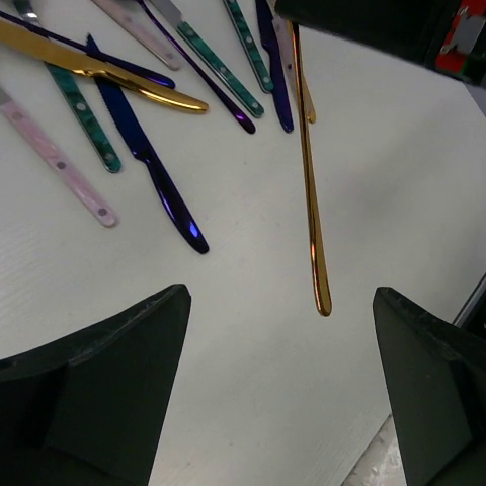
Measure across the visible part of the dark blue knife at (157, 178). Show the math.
True size ≈ 16.9 cm
Edges: (102, 79), (199, 252)
Apparent size = sqrt((199 - 102)^2 + (252 - 79)^2) = 198 px
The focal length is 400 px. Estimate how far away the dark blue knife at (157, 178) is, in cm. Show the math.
Depth = focal length * true size / apparent size = 400 * 16.9 / 198 = 34.1 cm
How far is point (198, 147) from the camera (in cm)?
36.5
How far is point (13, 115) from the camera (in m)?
0.293
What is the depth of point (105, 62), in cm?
33.6
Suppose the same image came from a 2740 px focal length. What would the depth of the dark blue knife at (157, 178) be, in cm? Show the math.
Depth = focal length * true size / apparent size = 2740 * 16.9 / 198 = 233.9 cm
